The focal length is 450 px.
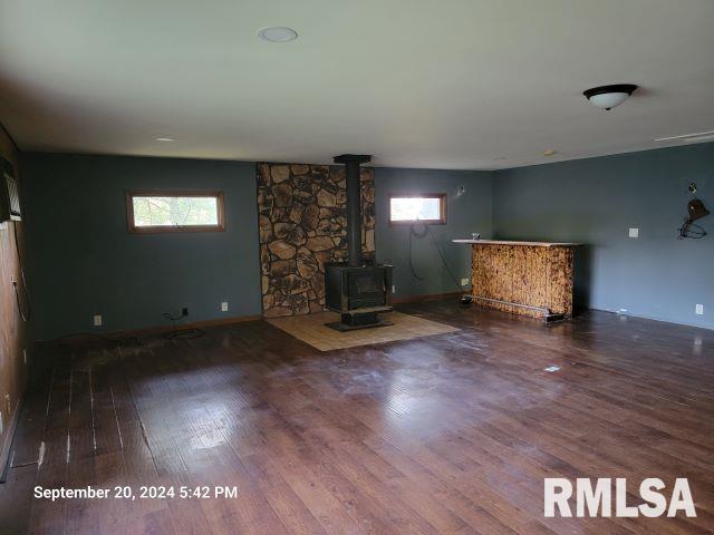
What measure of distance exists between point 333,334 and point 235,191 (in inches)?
94.7

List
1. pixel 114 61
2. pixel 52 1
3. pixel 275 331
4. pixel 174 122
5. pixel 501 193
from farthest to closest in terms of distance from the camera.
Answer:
pixel 501 193
pixel 275 331
pixel 174 122
pixel 114 61
pixel 52 1

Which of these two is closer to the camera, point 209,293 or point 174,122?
point 174,122

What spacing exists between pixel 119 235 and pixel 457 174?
5.45 meters

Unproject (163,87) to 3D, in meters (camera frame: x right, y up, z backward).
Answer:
(-1.17, 1.09, -2.75)

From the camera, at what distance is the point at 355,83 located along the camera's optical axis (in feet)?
8.99

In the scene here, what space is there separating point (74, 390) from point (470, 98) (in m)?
3.93

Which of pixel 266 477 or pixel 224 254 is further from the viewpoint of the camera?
pixel 224 254

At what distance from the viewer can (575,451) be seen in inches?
106

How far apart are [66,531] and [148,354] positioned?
292 cm

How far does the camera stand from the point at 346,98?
3096mm

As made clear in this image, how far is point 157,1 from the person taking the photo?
1684 millimetres

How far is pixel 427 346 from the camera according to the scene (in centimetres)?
498

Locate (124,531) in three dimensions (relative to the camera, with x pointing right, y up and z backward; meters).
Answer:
(-1.07, -1.21, -2.09)

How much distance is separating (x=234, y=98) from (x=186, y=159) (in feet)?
10.4

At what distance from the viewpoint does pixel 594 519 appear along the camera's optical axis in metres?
2.11

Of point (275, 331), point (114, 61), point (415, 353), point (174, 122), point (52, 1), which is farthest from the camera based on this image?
point (275, 331)

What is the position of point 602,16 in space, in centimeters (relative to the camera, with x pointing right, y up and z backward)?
(101, 103, -187)

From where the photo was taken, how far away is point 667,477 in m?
2.44

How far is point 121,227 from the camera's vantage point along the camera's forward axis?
219 inches

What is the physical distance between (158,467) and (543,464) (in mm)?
2202

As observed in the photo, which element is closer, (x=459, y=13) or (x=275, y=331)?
(x=459, y=13)

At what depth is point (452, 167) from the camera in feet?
24.9
